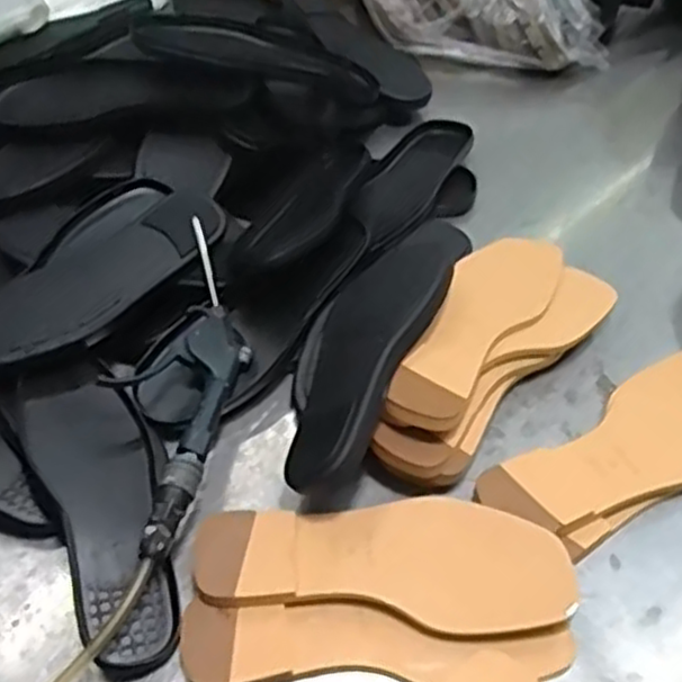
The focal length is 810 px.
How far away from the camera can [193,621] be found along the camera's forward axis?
1.714ft

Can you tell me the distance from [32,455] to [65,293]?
0.432 ft

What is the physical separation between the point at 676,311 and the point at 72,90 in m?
0.59

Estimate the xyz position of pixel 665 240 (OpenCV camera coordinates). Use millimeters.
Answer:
(299, -93, 755)

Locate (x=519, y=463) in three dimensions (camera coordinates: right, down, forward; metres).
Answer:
(0.126, 0.086, 0.580)

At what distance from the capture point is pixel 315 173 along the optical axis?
30.58 inches

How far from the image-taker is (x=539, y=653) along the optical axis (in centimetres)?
51.6

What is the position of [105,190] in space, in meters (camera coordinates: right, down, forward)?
(-0.209, -0.133, 0.716)

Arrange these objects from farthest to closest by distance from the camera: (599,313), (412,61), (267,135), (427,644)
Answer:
(412,61) → (267,135) → (599,313) → (427,644)

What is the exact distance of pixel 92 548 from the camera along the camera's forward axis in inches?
21.38

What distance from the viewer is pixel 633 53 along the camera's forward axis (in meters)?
0.98

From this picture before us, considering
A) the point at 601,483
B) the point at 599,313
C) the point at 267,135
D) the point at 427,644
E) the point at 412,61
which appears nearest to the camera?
the point at 427,644

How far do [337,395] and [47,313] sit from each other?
0.775 feet

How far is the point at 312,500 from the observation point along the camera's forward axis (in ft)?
1.94

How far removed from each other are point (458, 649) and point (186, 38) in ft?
1.91

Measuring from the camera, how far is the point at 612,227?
769 millimetres

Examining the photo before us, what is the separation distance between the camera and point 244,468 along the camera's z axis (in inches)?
23.98

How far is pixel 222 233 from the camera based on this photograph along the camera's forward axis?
0.69 metres

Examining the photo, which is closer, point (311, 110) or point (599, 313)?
point (599, 313)

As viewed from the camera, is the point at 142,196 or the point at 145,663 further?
the point at 142,196

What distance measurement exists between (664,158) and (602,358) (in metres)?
0.28

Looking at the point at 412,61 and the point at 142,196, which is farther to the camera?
the point at 412,61

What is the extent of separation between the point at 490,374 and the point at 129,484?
0.28 m
